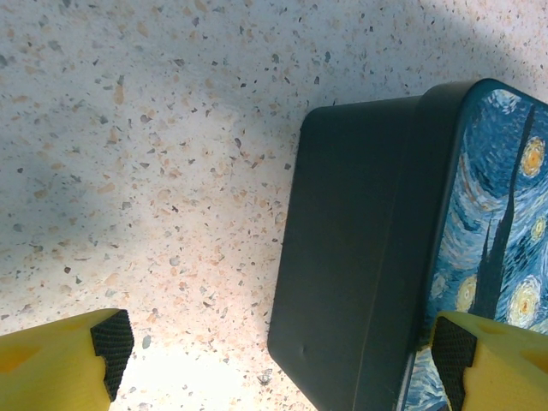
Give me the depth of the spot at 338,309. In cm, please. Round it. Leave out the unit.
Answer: 12
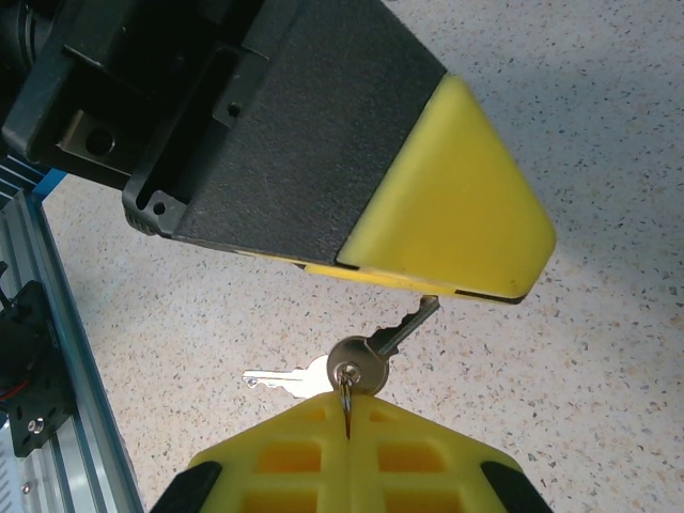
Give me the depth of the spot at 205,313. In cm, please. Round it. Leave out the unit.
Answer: 36
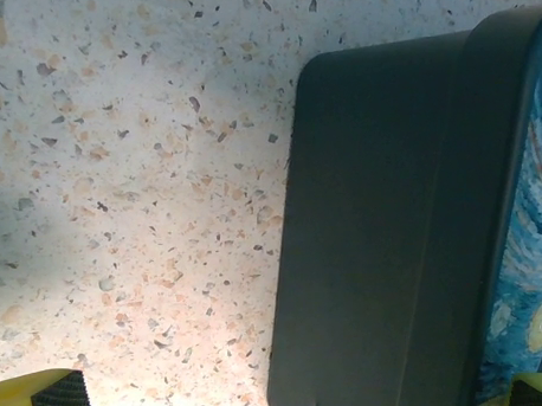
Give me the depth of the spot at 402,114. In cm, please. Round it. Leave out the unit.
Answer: 10
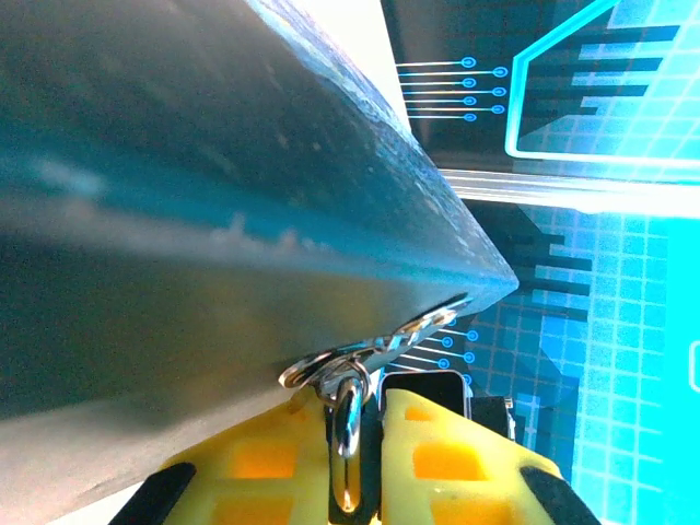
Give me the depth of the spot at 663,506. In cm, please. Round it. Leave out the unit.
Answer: 58
